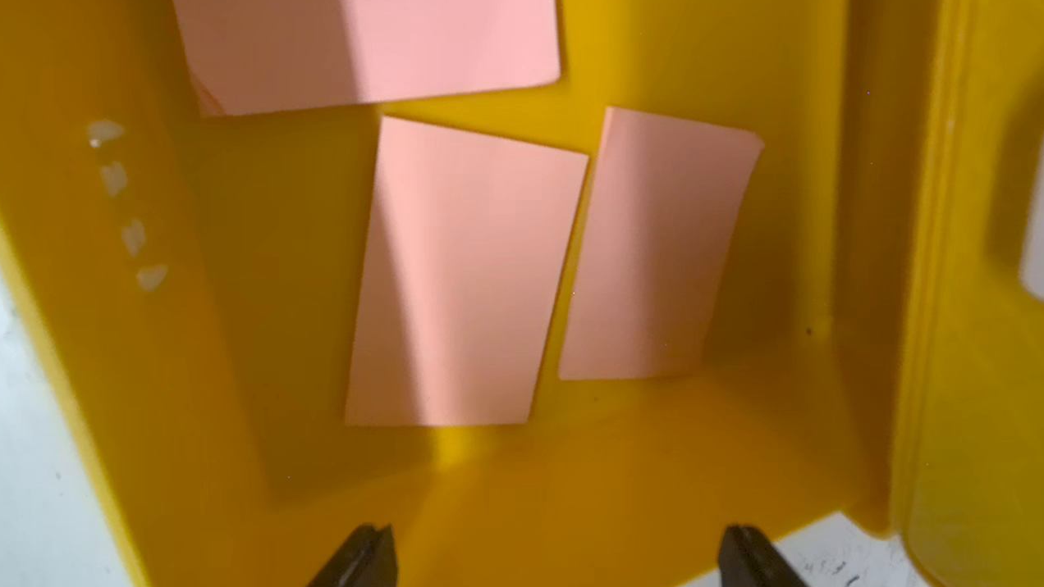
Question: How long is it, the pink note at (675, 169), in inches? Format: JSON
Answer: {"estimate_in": 3.1}

